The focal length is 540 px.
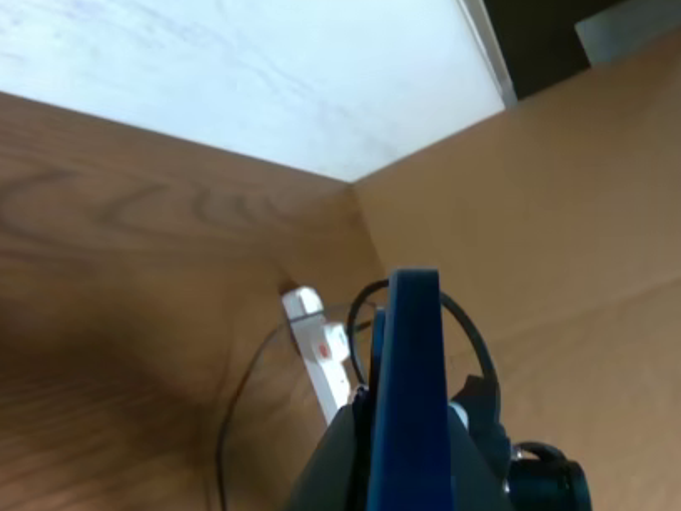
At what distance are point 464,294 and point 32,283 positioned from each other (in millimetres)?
786

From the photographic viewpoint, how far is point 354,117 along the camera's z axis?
0.791 m

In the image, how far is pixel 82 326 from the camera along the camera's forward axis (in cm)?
45.2

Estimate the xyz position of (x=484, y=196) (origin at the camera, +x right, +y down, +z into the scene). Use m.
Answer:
(0.280, -0.115, 1.023)

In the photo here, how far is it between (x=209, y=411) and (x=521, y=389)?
2.196 feet

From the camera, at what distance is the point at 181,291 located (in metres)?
0.567

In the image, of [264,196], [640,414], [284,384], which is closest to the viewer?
[284,384]

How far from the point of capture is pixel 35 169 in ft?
1.537

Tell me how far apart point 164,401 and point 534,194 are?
74.7cm

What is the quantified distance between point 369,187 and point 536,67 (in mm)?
406

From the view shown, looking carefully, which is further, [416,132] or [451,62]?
[416,132]

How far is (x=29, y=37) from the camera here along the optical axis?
0.414m

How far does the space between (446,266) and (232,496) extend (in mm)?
661

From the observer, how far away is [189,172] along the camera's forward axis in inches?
26.02

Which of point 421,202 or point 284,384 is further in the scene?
point 421,202

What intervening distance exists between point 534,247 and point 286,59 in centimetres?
62.1

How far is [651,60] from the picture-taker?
34.27 inches

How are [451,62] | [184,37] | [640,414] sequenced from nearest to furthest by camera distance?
1. [184,37]
2. [451,62]
3. [640,414]

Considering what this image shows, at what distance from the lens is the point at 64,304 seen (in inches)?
17.47

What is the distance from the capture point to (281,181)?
874 millimetres

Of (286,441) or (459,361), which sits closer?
(286,441)

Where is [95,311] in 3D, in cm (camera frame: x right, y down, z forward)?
(-19.8, 4.5, 46.8)

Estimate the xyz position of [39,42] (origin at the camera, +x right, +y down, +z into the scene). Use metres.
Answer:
(-0.222, -0.158, 0.423)
